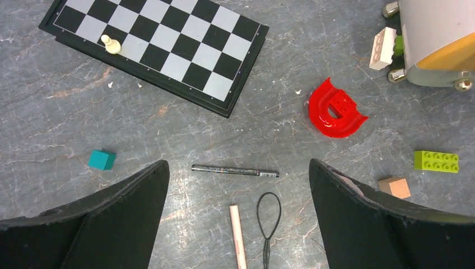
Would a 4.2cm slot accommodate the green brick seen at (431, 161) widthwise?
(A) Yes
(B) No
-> A
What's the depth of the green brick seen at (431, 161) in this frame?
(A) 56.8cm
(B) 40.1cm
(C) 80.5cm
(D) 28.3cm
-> B
